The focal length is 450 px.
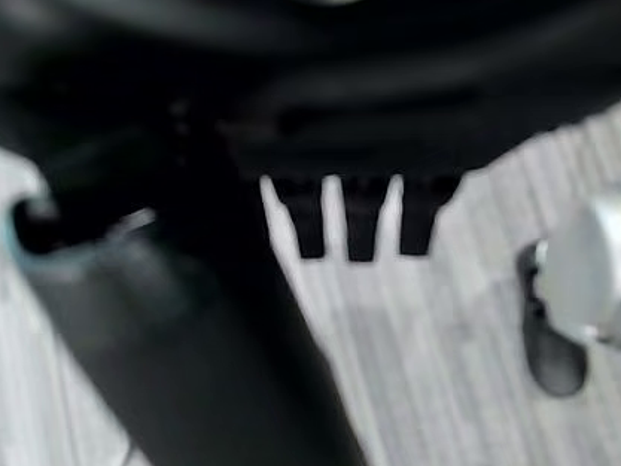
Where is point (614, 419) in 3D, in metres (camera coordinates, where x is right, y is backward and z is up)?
(0.376, -0.509, -0.230)

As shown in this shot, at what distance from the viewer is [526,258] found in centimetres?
55.9

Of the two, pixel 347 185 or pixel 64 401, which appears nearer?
pixel 347 185

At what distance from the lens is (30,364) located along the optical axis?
73.4 centimetres

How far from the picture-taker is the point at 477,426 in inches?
22.18

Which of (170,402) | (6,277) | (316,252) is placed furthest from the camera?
(6,277)

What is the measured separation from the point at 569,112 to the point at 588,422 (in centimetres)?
60.4

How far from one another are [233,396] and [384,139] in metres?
0.05

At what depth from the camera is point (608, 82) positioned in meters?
0.06

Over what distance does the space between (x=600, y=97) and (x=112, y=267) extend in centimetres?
7.0

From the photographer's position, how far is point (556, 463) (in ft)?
1.72

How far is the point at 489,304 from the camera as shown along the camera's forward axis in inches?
22.73

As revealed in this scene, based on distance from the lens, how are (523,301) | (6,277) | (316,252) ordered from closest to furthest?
1. (316,252)
2. (523,301)
3. (6,277)

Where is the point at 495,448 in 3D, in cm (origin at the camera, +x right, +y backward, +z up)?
(24.2, -55.2, -28.4)

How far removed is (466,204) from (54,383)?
66.9cm

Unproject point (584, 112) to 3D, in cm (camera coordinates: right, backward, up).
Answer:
(4.2, -6.8, 1.9)

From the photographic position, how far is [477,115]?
0.07m

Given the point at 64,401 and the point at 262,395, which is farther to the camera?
the point at 64,401

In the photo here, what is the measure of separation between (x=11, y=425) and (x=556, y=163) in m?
0.90

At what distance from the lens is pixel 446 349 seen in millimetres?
590

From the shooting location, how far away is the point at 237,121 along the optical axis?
0.07 meters

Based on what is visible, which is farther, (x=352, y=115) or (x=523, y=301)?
(x=523, y=301)
